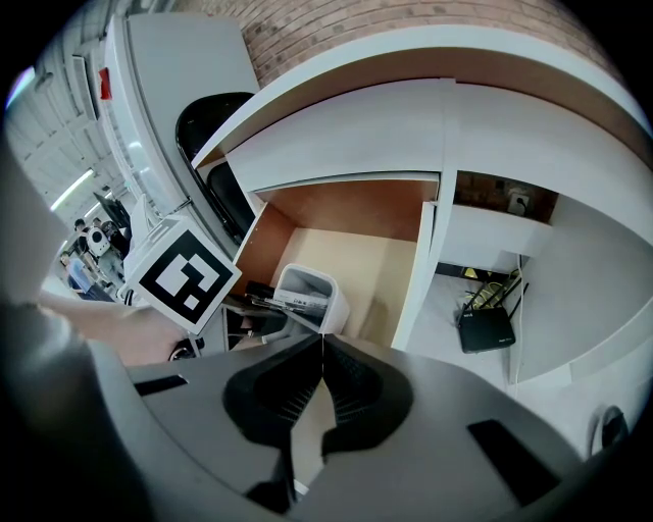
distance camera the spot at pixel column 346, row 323 23.6 centimetres.
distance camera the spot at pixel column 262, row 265 31.2 centimetres.
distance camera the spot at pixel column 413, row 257 22.4 centimetres.
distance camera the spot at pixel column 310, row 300 21.0 centimetres.
